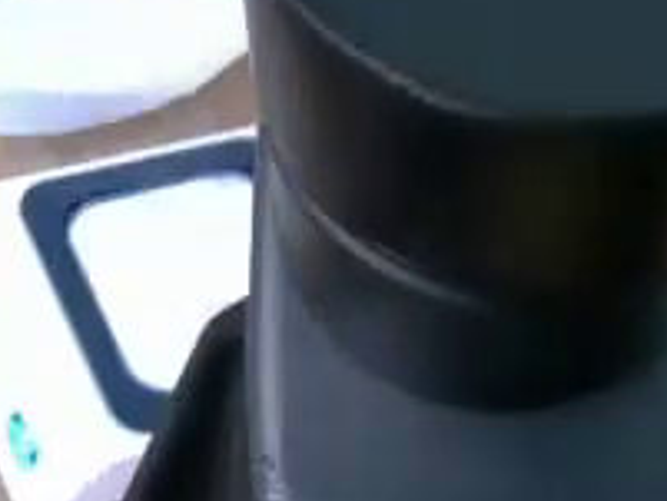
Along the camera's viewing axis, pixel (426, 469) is 3.1 in out.
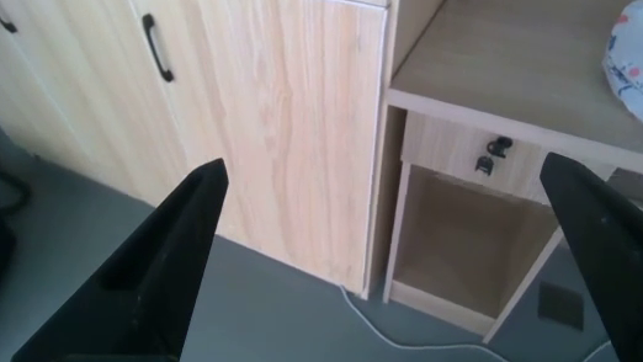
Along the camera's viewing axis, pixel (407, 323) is 39.5 in out.
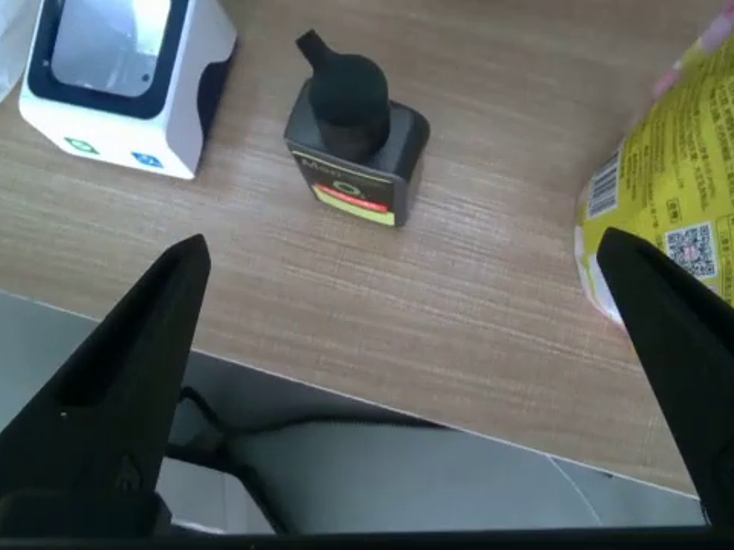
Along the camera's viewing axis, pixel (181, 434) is 37.5 in out.
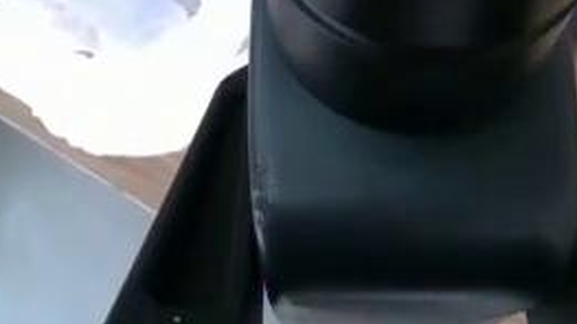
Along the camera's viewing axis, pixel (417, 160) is 3.1 in out.
